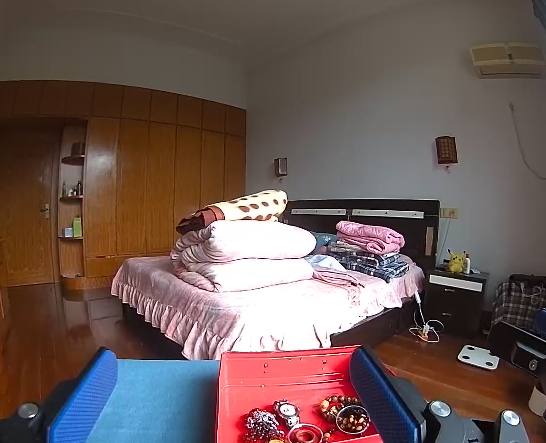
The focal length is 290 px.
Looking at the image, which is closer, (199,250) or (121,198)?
(199,250)

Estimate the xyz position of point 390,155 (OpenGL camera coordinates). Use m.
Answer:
(1.176, 0.682, -2.712)

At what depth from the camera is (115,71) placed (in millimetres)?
3008

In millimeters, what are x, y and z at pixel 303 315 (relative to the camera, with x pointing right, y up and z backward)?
(139, -400, -1209)

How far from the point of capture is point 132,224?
3.210m

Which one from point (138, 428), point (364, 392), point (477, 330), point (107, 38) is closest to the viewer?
point (364, 392)

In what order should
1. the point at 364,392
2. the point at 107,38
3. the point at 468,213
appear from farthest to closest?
the point at 107,38, the point at 468,213, the point at 364,392

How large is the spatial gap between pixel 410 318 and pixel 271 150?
2.790 metres

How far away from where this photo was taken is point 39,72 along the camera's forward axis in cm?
233.4

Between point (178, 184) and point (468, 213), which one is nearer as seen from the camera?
point (468, 213)

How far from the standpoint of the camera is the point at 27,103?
90.30 inches

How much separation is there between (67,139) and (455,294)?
4.293 m

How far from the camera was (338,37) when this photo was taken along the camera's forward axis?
10.263 feet

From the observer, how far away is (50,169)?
289.6cm

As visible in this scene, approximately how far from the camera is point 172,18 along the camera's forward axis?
2.974 meters

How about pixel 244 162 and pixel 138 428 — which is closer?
pixel 138 428

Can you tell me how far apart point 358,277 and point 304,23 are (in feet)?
10.755

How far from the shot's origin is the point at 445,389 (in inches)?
44.70

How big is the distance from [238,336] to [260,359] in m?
0.595

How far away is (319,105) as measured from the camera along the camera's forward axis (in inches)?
132.82

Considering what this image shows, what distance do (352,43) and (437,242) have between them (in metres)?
2.454

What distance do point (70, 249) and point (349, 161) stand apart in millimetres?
3359

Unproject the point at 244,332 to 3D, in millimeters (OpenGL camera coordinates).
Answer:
(-100, -401, -1000)
